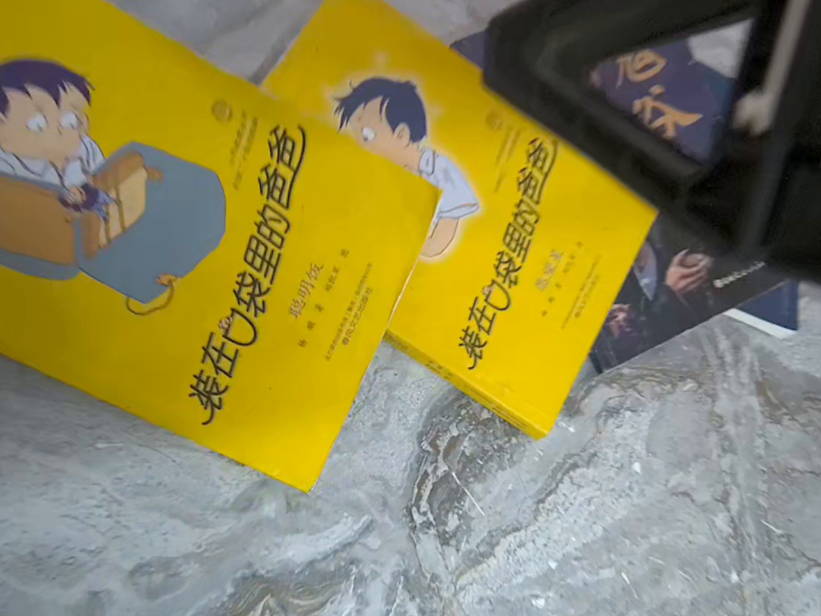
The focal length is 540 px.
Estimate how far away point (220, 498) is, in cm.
23.7
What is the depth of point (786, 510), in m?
0.343
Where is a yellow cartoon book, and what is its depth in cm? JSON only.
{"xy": [72, 194], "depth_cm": 22.9}
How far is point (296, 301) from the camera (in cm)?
24.3
